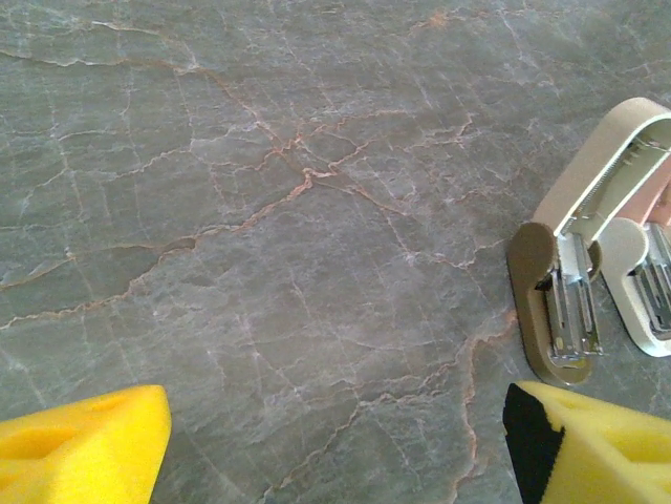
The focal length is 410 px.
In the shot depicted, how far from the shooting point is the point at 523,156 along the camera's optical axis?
222mm

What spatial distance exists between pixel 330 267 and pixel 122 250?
7.1 centimetres

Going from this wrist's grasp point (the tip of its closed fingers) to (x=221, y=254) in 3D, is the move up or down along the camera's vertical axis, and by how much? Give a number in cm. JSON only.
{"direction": "up", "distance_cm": 3.4}

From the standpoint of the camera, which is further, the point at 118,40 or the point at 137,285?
the point at 118,40

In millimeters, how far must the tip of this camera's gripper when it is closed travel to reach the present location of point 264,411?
42

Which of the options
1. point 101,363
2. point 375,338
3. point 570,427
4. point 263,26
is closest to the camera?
point 570,427

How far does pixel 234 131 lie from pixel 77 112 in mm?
55

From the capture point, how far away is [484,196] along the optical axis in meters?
0.199

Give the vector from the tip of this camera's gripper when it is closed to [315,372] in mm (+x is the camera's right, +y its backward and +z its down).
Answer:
(-6, -43, 5)

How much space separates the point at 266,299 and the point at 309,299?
0.015 metres

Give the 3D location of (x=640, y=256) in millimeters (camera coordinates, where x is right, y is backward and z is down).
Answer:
(143, -188, 2)

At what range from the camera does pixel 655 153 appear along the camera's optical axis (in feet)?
0.485

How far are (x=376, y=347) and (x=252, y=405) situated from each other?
4.8 centimetres

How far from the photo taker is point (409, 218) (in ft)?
0.581

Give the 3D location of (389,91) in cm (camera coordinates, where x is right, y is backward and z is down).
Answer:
(3.0, -20.6, -8.0)

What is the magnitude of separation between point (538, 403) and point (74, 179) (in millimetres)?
147

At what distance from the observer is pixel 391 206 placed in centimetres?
17.6

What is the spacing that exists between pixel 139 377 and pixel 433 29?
23.7 centimetres

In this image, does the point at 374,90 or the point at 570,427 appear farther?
the point at 374,90

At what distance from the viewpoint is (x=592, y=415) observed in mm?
73

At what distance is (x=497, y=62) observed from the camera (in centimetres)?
25.1

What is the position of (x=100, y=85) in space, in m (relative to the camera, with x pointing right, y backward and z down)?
(-0.086, -0.152, -0.062)

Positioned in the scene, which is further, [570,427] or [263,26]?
[263,26]

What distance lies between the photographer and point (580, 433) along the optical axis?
67 mm

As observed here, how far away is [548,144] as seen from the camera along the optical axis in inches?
9.23

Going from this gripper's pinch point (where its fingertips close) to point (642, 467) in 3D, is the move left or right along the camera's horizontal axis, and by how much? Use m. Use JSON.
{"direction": "right", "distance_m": 0.043}

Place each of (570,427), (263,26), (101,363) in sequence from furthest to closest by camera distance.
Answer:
(263,26), (101,363), (570,427)
